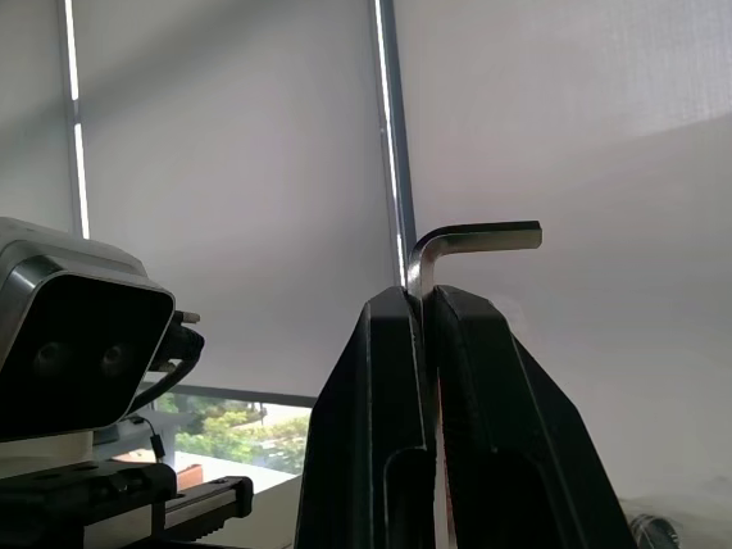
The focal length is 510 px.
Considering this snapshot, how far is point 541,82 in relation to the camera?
0.616 m

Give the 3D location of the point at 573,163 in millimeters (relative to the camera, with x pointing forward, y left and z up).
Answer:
(596, -244, 130)

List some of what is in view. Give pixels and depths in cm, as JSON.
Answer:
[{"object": "loose hex key", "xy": [464, 243], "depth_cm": 10.1}]

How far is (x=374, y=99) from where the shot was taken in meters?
0.769

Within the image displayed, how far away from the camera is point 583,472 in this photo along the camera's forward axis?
61mm

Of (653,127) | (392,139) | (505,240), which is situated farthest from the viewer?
(392,139)

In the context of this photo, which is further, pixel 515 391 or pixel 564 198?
pixel 564 198

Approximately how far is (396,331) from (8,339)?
0.085 meters

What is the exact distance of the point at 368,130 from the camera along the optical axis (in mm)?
778

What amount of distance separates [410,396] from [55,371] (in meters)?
0.092

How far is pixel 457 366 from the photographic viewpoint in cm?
7.2

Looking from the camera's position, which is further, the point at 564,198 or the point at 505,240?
the point at 564,198

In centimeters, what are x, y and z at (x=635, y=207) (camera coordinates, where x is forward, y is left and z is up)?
(55.8, -29.5, 7.4)

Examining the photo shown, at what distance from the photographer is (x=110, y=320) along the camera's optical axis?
122mm

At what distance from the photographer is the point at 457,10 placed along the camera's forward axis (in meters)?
0.678

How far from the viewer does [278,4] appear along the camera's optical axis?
84.0 cm

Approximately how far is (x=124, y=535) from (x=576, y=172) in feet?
1.949

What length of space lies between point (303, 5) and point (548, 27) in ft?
1.346
